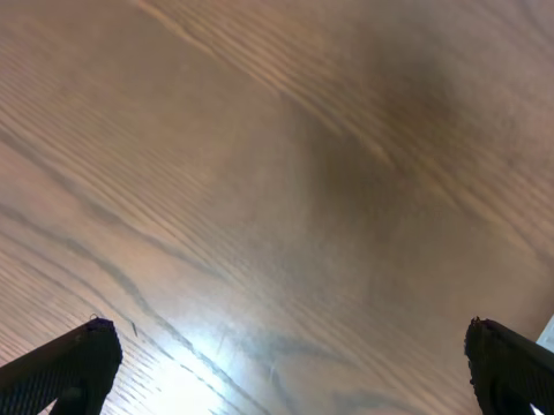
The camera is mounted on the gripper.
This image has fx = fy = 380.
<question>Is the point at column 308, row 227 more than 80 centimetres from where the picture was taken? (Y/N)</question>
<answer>N</answer>
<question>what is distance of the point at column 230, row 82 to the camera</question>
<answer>38.7 centimetres</answer>
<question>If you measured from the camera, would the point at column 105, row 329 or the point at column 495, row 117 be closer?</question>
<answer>the point at column 105, row 329</answer>
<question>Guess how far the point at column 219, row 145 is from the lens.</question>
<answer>37.6 centimetres</answer>
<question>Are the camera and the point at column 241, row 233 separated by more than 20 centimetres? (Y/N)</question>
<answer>Y</answer>
